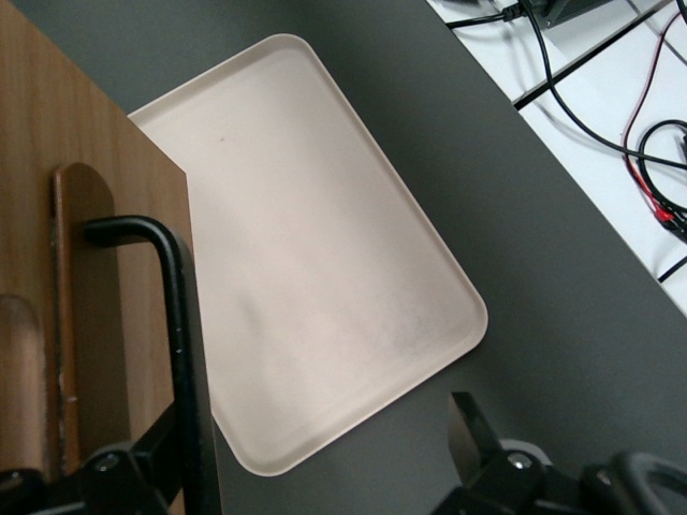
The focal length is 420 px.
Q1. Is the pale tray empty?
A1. Yes, it is empty.

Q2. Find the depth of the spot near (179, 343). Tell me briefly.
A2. Estimated at 12.3cm.

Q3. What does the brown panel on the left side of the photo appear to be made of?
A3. Wood, or a wood-look material

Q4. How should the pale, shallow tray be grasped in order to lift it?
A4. By its raised rim, keeping it level

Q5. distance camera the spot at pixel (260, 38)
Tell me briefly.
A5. Looks like 44.5cm.

